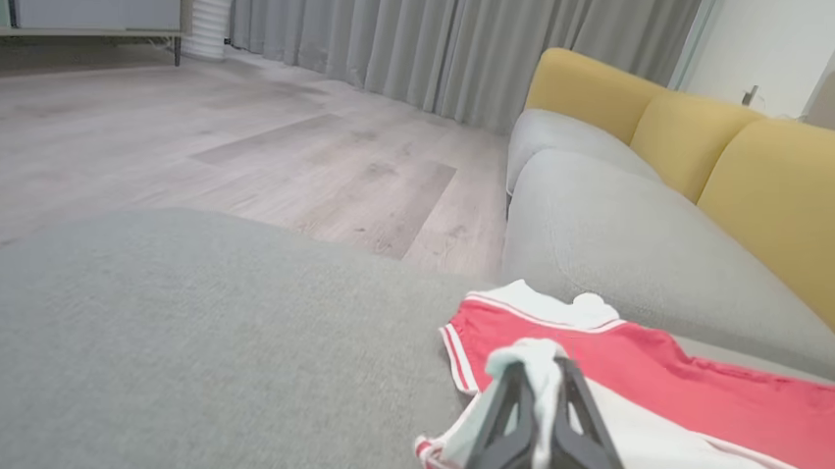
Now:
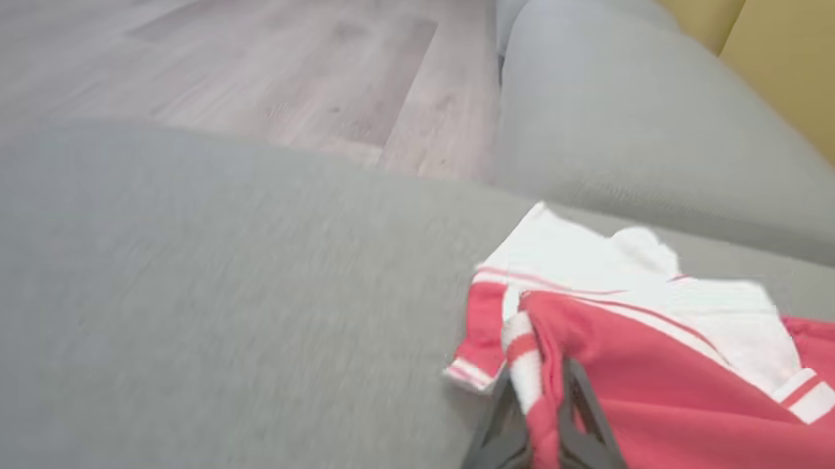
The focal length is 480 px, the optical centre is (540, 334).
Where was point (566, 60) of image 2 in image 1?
[562, 198]
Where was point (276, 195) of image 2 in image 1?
[320, 266]
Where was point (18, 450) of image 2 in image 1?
[113, 403]
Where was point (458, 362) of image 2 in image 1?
[449, 384]
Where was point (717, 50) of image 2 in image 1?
[695, 200]
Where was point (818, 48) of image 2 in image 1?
[777, 198]
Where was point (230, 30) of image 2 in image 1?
[278, 162]
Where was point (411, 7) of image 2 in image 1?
[435, 155]
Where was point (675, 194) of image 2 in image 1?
[647, 301]
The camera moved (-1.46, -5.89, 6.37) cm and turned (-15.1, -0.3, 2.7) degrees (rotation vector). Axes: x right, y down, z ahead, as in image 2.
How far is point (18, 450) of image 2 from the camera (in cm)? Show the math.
Same point in image 1: (113, 403)
Lens distortion: too large to triangulate
Estimated depth ≈ 16.5 cm
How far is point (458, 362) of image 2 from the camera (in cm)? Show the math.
Same point in image 1: (449, 384)
Lens distortion: small
Corrected for the turn = (449, 384) rotated by (15.1, 0.3, -2.7) degrees = (451, 261)
Disparity in y = 261 − 362 = -101 px
Pixels from centre = 261 − 334 = -73 px
Depth = (focal length × move down − pixels from centre × move ahead) / disparity = (480 × (-5.89) − (-73) × 6.37) / (-101) = (-2827.2 − (-465.01)) / (-101) = -2362.19 / (-101) = 23.4 cm
